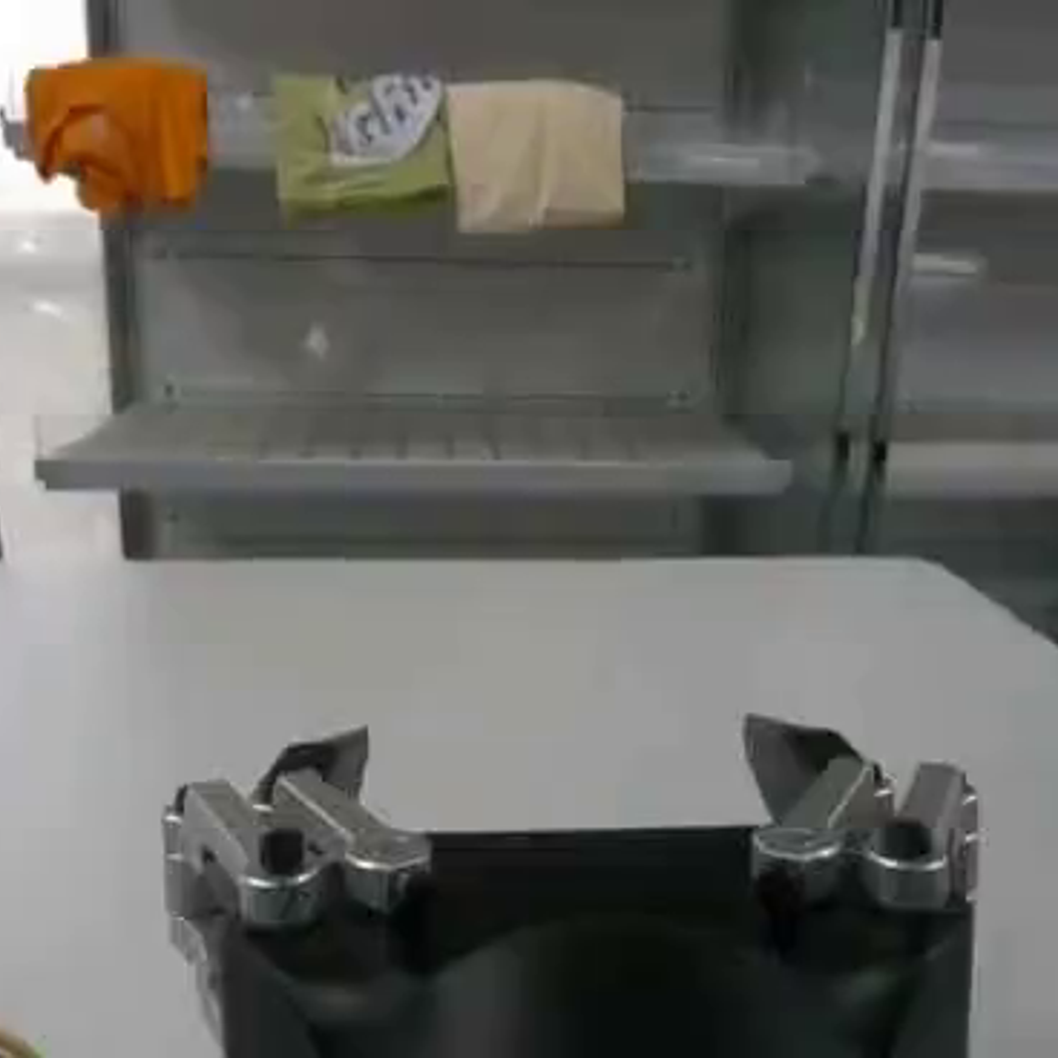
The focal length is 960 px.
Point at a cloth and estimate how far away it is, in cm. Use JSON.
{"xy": [116, 110], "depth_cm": 99.6}
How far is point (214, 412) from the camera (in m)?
1.347
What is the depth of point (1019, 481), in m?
1.209
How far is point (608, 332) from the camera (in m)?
1.476
